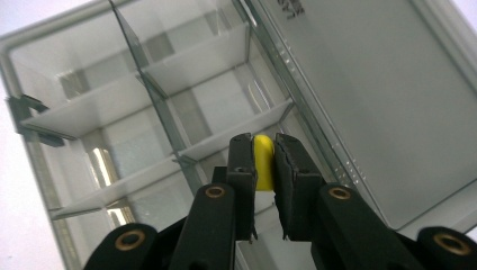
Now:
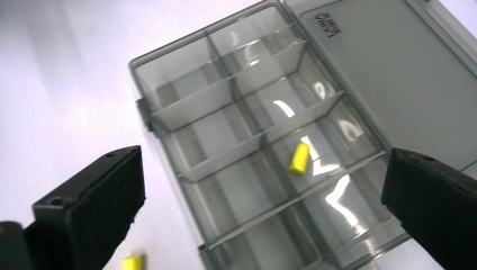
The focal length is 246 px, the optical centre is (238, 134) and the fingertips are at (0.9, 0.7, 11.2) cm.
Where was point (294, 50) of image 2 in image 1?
[233, 36]
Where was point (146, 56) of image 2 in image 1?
[22, 35]
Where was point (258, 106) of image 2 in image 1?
[192, 107]
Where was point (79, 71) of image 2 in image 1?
out of view
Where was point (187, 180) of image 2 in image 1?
[75, 213]
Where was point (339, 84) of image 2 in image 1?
[289, 89]
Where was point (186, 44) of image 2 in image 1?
[84, 20]
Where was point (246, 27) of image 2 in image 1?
[183, 0]
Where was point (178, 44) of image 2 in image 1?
[72, 19]
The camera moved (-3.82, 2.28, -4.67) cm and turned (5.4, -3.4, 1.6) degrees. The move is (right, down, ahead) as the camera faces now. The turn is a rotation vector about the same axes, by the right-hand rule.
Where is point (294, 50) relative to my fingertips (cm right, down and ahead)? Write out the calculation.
In image 1: (233, 36)
Lens distortion: small
Corrected for the turn = (233, 36) rotated by (-5.4, 3.4, -1.6) degrees = (245, 62)
Disparity in x = 245 − 294 = -49 px
Pixels from centre = 245 − 238 = 7 px
Depth = (focal length × move right − pixels from centre × move ahead) / disparity = (246 × (-3.82) − 7 × (-4.67)) / (-49) = (-939.72 − (-32.69)) / (-49) = -907.03 / (-49) = 18.5 cm
Right of the camera = (x − centre x) × depth / focal length = (294 − 238) × 18.5 / 246 = 4.2 cm
Down from the camera = (y − centre y) × depth / focal length = (50 − 134) × 18.5 / 246 = -6.3 cm
Offset = (right, down, depth) − fingertips = (4.2, -6.3, 18.5) − (0.9, 0.7, 11.2) = (3.3, -7.0, 7.3) cm
If I closed now, would that point be between the fingertips? no
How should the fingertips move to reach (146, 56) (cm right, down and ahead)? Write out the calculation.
In image 1: (22, 35)
Lens distortion: small
Corrected for the turn = (22, 35) rotated by (-5.4, 3.4, -1.6) degrees = (50, 70)
Disparity in x = 50 − 146 = -96 px
Pixels from centre = 50 − 238 = -188 px
Depth = (focal length × move right − pixels from centre × move ahead) / disparity = (246 × (-3.82) − (-188) × (-4.67)) / (-96) = (-939.72 − 877.96) / (-96) = -1817.68 / (-96) = 18.9 cm
Right of the camera = (x − centre x) × depth / focal length = (146 − 238) × 18.9 / 246 = -7.1 cm
Down from the camera = (y − centre y) × depth / focal length = (56 − 134) × 18.9 / 246 = -6.0 cm
Offset = (right, down, depth) − fingertips = (-7.1, -6.0, 18.9) − (0.9, 0.7, 11.2) = (-8.0, -6.7, 7.7) cm
If I closed now, would that point be between the fingertips? no
